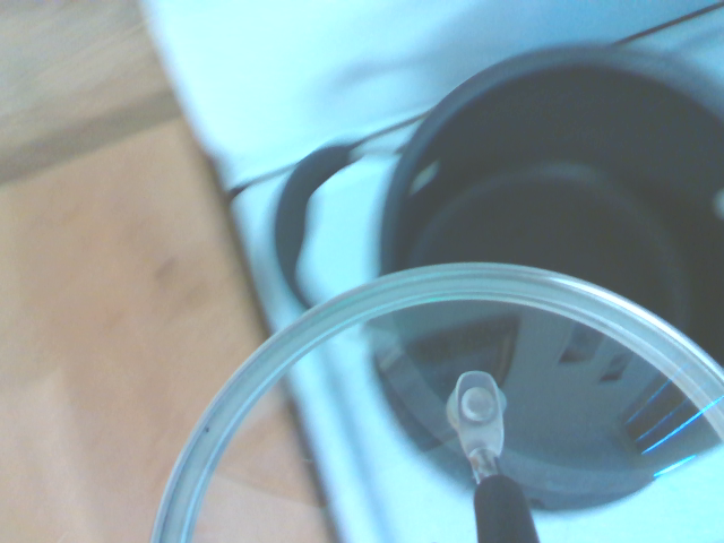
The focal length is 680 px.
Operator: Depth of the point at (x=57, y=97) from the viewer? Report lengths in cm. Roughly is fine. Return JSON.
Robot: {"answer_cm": 37}
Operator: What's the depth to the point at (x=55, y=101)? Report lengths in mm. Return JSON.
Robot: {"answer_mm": 368}
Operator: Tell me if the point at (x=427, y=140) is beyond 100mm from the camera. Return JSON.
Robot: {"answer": true}
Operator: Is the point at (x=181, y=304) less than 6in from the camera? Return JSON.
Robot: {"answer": false}
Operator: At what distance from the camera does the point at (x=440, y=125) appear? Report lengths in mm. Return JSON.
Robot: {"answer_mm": 286}
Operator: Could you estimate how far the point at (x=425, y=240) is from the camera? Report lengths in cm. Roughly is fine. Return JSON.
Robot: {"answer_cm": 35}
